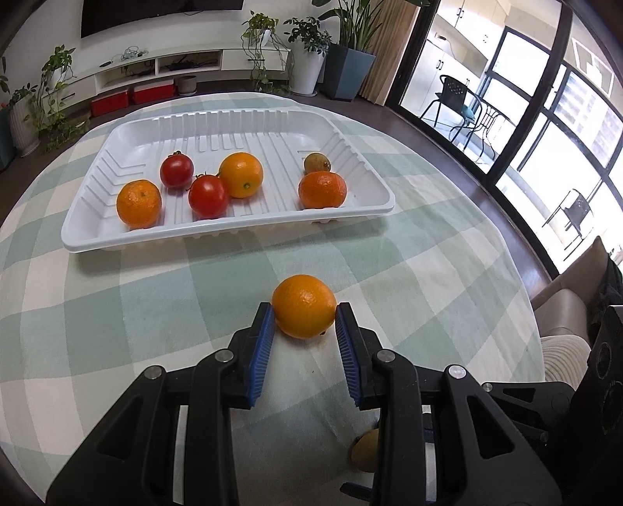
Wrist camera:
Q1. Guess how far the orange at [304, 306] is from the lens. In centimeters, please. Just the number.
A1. 11.7

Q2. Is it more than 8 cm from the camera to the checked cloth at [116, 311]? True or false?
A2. true

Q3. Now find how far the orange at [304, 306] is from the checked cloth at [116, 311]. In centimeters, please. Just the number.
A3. 12.5

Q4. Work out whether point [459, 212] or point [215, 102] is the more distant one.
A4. point [215, 102]

